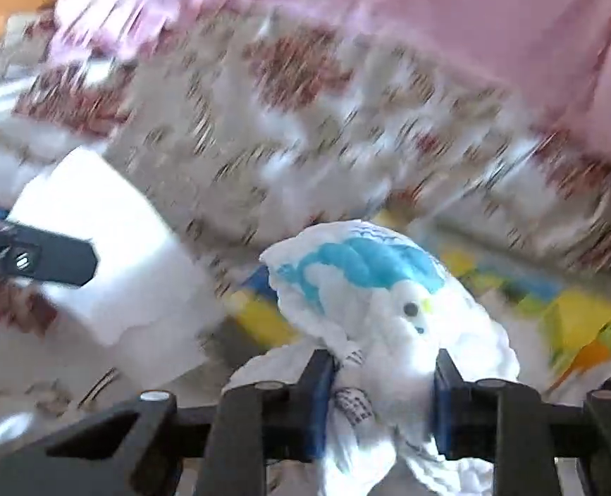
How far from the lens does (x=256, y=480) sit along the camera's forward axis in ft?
0.22

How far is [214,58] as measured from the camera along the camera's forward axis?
65.2 cm

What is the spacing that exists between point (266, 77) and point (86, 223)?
0.48m

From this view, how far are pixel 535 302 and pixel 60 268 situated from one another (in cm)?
40.3

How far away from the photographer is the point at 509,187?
55.2 centimetres

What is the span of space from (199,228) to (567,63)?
739 mm

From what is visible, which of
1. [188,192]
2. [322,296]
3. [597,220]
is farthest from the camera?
[597,220]

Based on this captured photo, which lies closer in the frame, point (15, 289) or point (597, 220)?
point (15, 289)

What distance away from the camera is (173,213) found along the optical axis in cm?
48.1

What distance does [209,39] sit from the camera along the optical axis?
0.69m

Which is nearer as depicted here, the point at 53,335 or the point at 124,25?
the point at 53,335

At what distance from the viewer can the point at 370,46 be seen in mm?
680

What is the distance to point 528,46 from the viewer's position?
0.85m

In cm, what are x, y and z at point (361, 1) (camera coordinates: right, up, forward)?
(7.7, 37.9, 74.1)

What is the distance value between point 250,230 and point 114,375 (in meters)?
0.21

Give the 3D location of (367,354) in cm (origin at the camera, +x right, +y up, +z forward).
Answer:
(1.6, -2.8, 13.4)

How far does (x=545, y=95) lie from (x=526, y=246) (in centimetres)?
48.0

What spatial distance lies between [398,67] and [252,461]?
2.173 ft

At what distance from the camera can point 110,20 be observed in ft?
2.40

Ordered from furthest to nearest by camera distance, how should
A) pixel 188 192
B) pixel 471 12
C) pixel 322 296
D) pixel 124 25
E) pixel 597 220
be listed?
pixel 471 12
pixel 124 25
pixel 597 220
pixel 188 192
pixel 322 296

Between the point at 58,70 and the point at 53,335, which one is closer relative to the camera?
the point at 53,335

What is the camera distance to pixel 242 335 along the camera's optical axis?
33.7cm

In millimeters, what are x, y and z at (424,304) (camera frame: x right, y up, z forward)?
(32, -15, 138)
